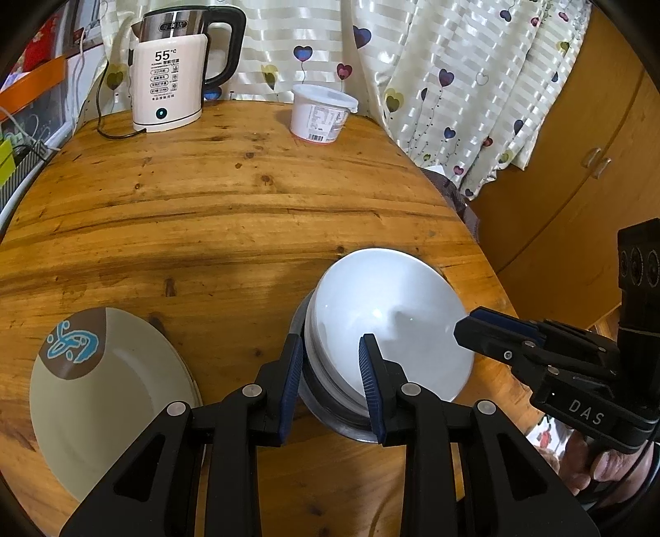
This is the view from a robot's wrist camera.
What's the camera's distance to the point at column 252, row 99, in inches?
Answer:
19 in
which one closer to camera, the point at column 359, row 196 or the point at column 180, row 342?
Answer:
The point at column 180, row 342
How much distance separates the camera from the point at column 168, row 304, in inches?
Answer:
7 in
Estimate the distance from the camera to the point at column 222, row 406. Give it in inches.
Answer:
3 in
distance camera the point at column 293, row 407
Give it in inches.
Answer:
3 in
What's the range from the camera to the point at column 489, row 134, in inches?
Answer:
27 in
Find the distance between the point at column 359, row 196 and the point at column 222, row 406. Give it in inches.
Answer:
13 in
